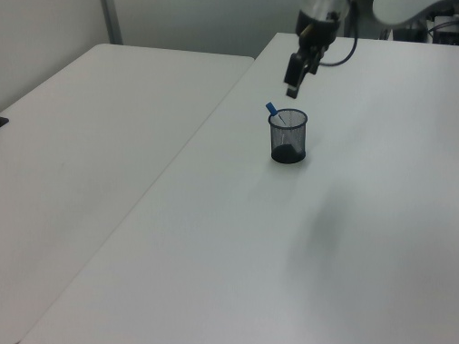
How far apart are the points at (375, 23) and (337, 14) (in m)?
0.105
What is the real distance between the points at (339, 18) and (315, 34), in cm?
4.9
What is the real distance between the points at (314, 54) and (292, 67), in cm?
5.3
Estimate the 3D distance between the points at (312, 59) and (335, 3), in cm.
12.6
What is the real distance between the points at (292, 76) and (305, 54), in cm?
4.8
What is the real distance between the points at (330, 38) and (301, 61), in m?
0.065
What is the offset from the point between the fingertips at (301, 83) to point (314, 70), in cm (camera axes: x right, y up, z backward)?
2.7, 2.9, -1.9
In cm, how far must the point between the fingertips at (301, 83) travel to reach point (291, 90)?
6.1
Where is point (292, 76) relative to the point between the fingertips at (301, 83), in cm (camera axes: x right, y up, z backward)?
-2.4, -0.1, 7.2
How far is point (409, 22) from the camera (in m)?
0.819
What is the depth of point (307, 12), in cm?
92.3
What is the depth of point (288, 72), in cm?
98.5
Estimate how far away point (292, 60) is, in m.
0.967
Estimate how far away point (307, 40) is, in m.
0.963
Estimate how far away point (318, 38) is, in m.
0.954
